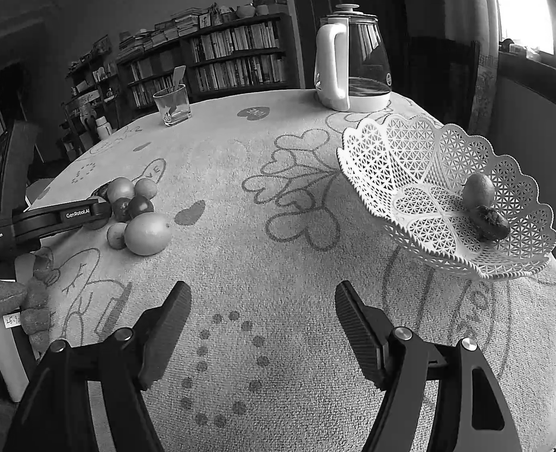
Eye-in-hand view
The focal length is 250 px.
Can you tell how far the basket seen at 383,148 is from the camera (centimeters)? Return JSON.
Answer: {"result_cm": 23.3}
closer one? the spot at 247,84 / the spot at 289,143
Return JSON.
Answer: {"result": "spot at 289,143"}
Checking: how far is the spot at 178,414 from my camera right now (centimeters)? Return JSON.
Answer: {"result_cm": 10.0}
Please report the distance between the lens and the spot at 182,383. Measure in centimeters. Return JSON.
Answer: {"result_cm": 11.5}
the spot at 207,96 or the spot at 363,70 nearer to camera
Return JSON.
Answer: {"result": "spot at 363,70"}
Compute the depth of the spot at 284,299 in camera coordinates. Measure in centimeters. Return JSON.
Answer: {"result_cm": 15.7}
